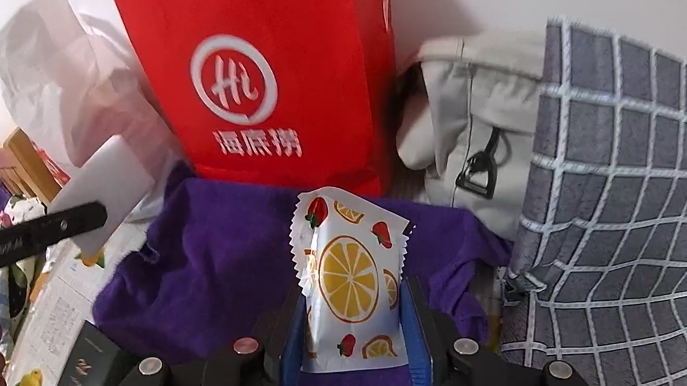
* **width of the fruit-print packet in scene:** 3.8 cm
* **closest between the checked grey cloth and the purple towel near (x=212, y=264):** the checked grey cloth
